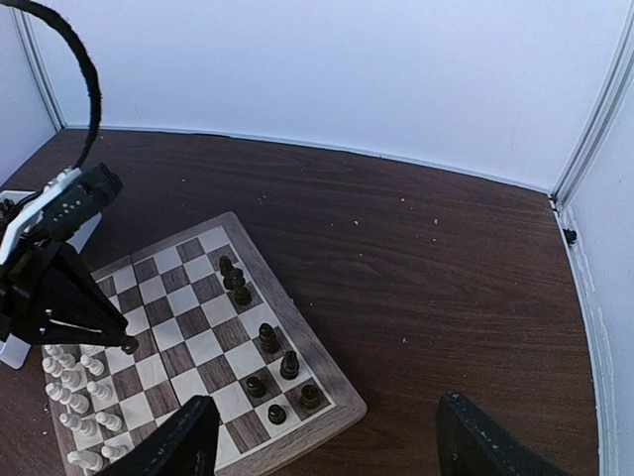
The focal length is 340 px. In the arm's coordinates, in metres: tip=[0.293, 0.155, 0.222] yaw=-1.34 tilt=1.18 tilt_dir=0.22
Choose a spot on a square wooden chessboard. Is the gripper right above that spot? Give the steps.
Square wooden chessboard: pixel (199, 349)
Spot straight below the gripper: (326, 467)
Error right in the image ≈ -0.119 m
Error up in the image ≈ 0.102 m
Image right, in the arm's axes = (cos(yaw), sin(yaw)) = (cos(-1.34), sin(-1.34)) = (0.229, -0.973)
Image up, in the arm's axes = (-sin(yaw), cos(yaw)) = (0.973, 0.229)
Move = error right × image right + error up × image up = -0.119 × (0.229, -0.973) + 0.102 × (0.973, 0.229) = (0.072, 0.139) m
Goal = tip + move = (0.293, 0.155) + (0.072, 0.139) = (0.365, 0.294) m
Distance to move = √(0.072² + 0.139²) = 0.157 m
Lined up (within 0.02 m)? 0.157 ≥ 0.02, so no
